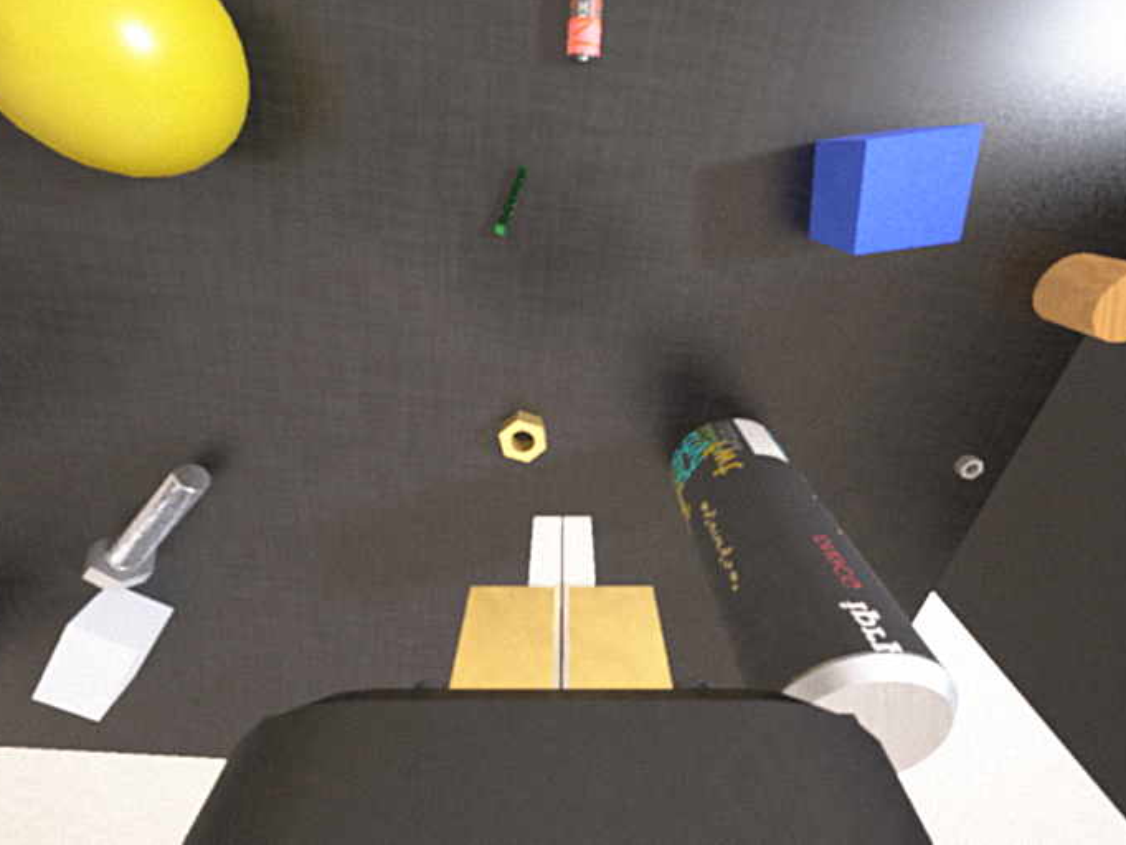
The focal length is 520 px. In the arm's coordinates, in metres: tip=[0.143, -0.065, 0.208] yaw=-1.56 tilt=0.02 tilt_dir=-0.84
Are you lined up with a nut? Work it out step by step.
Nut: pixel (520, 446)
Spot straight below the gripper: (559, 358)
Gap right in the picture: about -0.018 m
Gap up in the picture: about -0.043 m
Picture right, in the arm's axes = (cos(yaw), sin(yaw)) = (cos(-1.56), sin(-1.56)) = (0.011, -1.000)
Picture up, in the arm's axes = (-sin(yaw), cos(yaw)) = (1.000, 0.011)
Move = gap right * picture right + gap up * picture up = -0.018 * (0.011, -1.000) + (-0.043) * (1.000, 0.011) = (-0.043, 0.018) m
New position = tip + move = (0.143, -0.065) + (-0.043, 0.018) = (0.100, -0.047) m
Distance to move = sqrt((-0.043)^2 + 0.018^2) = 0.047 m
Lined up (within 0.02 m)? 0.047 >= 0.02, so no
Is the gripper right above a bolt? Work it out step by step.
Bolt: pixel (510, 203)
Spot straight below the gripper: (559, 358)
Gap right in the picture: about -0.018 m
Gap up in the picture: about 0.066 m
Picture right, in the arm's axes = (cos(yaw), sin(yaw)) = (cos(-1.56), sin(-1.56)) = (0.011, -1.000)
Picture up, in the arm's axes = (-sin(yaw), cos(yaw)) = (1.000, 0.011)
Move = gap right * picture right + gap up * picture up = -0.018 * (0.011, -1.000) + 0.066 * (1.000, 0.011) = (0.066, 0.019) m
New position = tip + move = (0.143, -0.065) + (0.066, 0.019) = (0.209, -0.046) m
Distance to move = sqrt(0.066^2 + 0.019^2) = 0.069 m
Lined up (within 0.02 m)? 0.069 >= 0.02, so no
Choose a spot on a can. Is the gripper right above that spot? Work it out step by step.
Can: pixel (804, 594)
Spot straight below the gripper: (559, 358)
Gap right in the picture: about 0.071 m
Gap up in the picture: about -0.030 m
Picture right, in the arm's axes = (cos(yaw), sin(yaw)) = (cos(-1.56), sin(-1.56)) = (0.011, -1.000)
Picture up, in the arm's axes = (-sin(yaw), cos(yaw)) = (1.000, 0.011)
Move = gap right * picture right + gap up * picture up = 0.071 * (0.011, -1.000) + (-0.030) * (1.000, 0.011) = (-0.029, -0.071) m
New position = tip + move = (0.143, -0.065) + (-0.029, -0.071) = (0.114, -0.136) m
Distance to move = sqrt((-0.029)^2 + (-0.071)^2) = 0.077 m
Lined up (within 0.02 m)? 0.077 >= 0.02, so no
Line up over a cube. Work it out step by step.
Cube: pixel (894, 187)
Spot straight below the gripper: (559, 358)
Gap right in the picture: about 0.110 m
Gap up in the picture: about 0.075 m
Picture right, in the arm's axes = (cos(yaw), sin(yaw)) = (cos(-1.56), sin(-1.56)) = (0.011, -1.000)
Picture up, in the arm's axes = (-sin(yaw), cos(yaw)) = (1.000, 0.011)
Move = gap right * picture right + gap up * picture up = 0.110 * (0.011, -1.000) + 0.075 * (1.000, 0.011) = (0.076, -0.109) m
New position = tip + move = (0.143, -0.065) + (0.076, -0.109) = (0.219, -0.174) m
Distance to move = sqrt(0.076^2 + (-0.109)^2) = 0.133 m
Lined up before the move (within 0.02 m)? 0.133 >= 0.02, so no
